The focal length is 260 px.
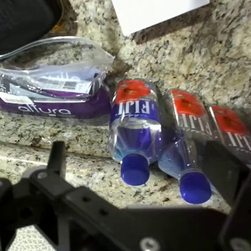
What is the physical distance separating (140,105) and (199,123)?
0.248 feet

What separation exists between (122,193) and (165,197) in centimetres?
6.2

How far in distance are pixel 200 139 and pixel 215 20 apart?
161 millimetres

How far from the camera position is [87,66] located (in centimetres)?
38.5

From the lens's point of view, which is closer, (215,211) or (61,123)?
(215,211)

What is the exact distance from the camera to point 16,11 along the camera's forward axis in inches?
11.59

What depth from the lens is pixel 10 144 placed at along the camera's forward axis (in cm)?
38.2

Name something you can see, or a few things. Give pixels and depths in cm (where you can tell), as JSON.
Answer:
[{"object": "clear plastic bag", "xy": [48, 90]}, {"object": "black case", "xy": [3, 24], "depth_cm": 30.3}]

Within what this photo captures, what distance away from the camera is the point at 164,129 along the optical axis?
327 mm

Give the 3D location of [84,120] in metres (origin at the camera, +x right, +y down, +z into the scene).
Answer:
(-0.068, -0.008, 0.419)

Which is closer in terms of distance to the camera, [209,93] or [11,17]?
[11,17]

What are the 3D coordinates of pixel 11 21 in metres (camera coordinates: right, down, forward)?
(-0.141, -0.129, 0.301)

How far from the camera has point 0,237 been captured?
92 millimetres

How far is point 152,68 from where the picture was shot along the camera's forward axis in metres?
0.394

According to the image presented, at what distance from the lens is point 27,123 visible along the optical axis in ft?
1.451

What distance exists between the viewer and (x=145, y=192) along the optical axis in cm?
38.3

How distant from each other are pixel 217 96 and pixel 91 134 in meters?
0.209

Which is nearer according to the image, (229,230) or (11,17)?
(229,230)
